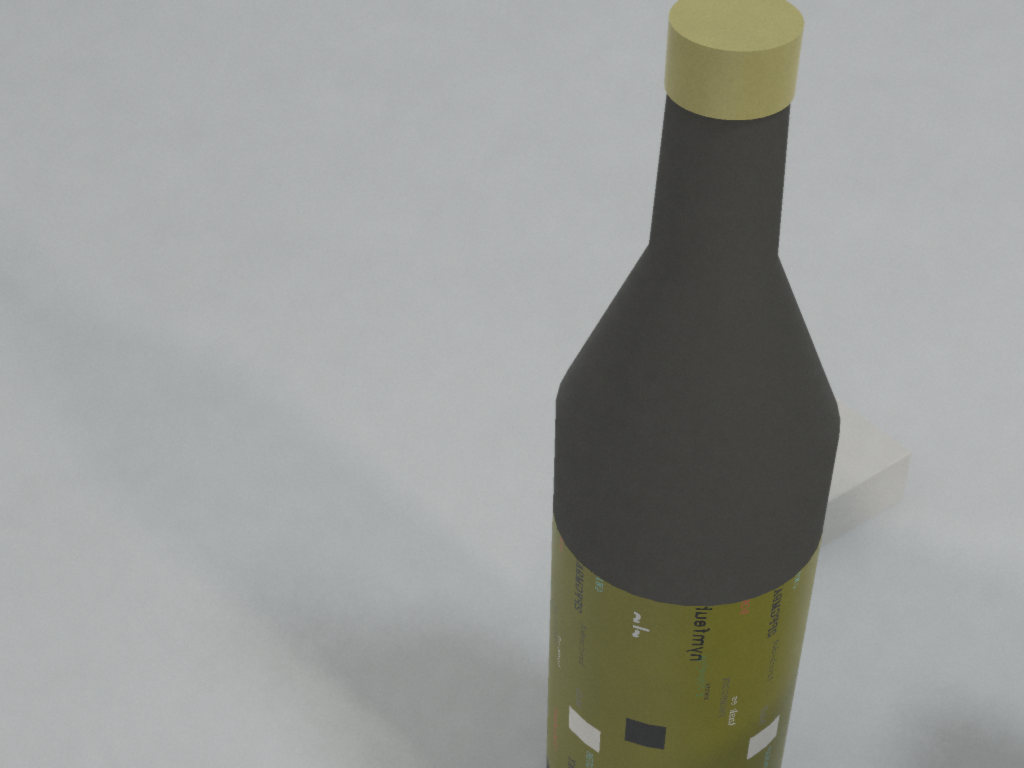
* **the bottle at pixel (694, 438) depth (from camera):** 40.1 cm.
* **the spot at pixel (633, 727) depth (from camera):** 46.7 cm.
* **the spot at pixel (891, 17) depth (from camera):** 100.1 cm.
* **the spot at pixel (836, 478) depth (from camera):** 64.5 cm.
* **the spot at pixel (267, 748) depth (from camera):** 57.8 cm.
